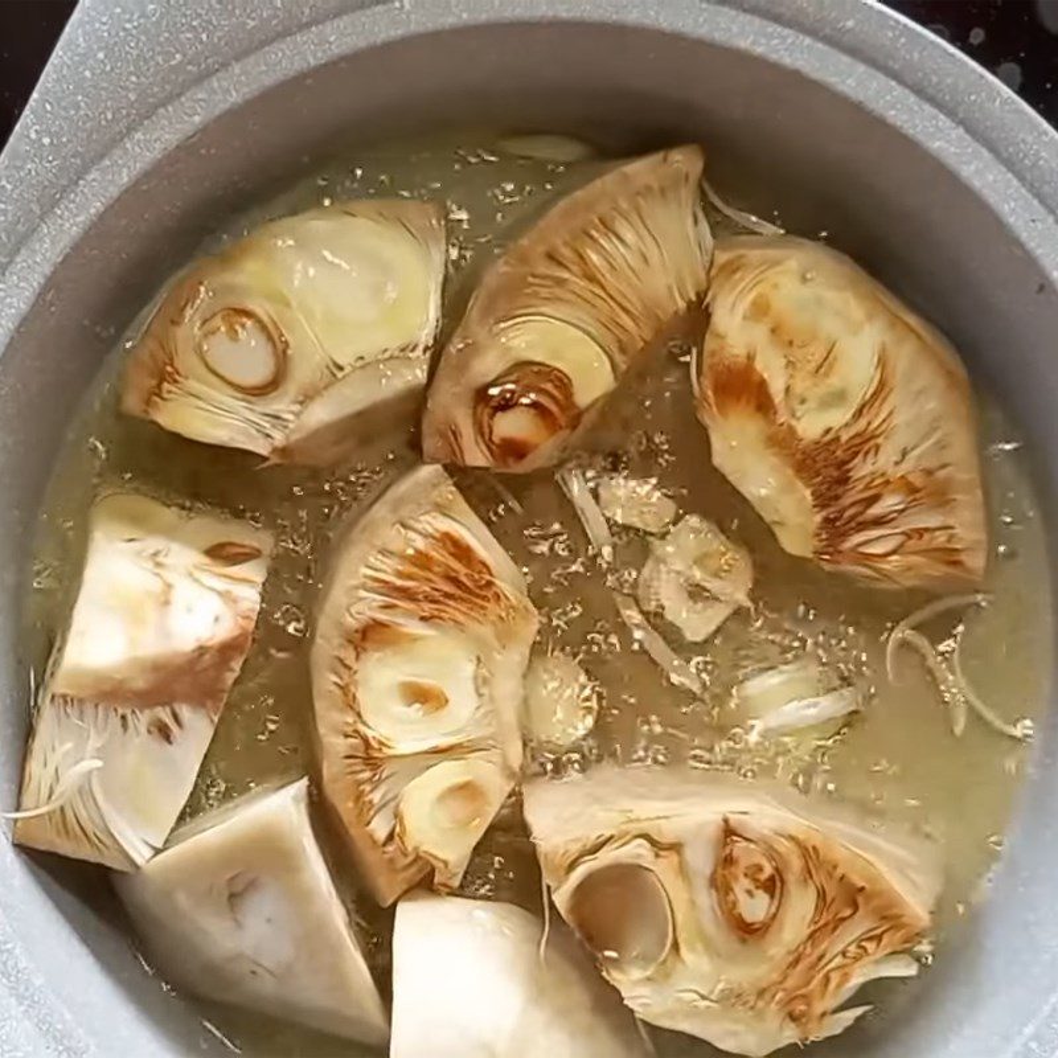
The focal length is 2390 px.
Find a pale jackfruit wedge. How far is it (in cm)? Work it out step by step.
Location: (419, 685)
Opposite edges: (404, 892), (427, 467)
Apparent span = √((427 - 404)² + (892 - 467)²) = 426 px
Real span ≈ 8.2 cm
Depth = focal length · real span / apparent span = 2390 · 8.2 / 426 = 46.0 cm
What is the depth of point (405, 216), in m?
0.47
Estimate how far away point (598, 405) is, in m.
0.47
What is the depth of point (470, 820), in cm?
46.1
